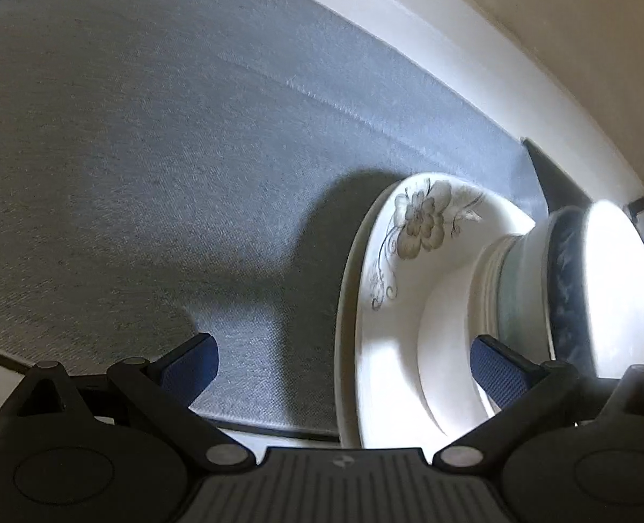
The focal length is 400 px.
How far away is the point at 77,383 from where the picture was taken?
3.35 inches

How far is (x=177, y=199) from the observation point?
178 mm

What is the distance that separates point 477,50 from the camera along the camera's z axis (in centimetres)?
37.4

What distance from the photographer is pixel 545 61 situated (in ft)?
1.24

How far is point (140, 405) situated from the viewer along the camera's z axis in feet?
0.25

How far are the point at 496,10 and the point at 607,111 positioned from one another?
216mm

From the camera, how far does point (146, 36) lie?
7.56 inches

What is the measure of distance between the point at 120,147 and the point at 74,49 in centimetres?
7.3

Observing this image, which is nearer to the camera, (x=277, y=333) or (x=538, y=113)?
(x=277, y=333)

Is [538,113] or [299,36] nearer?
[299,36]

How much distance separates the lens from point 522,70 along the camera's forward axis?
1.252 feet

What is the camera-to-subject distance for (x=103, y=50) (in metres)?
0.18

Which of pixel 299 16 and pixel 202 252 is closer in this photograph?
pixel 202 252

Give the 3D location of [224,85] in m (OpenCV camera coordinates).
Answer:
(-0.058, -0.100, 0.210)

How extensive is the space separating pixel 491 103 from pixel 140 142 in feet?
1.12

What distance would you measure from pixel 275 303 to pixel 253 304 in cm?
1.1

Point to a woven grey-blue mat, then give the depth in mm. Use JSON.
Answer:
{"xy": [153, 109], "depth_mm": 184}

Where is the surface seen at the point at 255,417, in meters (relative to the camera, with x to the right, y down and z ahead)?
(-0.030, 0.068, 0.163)

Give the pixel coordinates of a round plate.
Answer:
(412, 227)
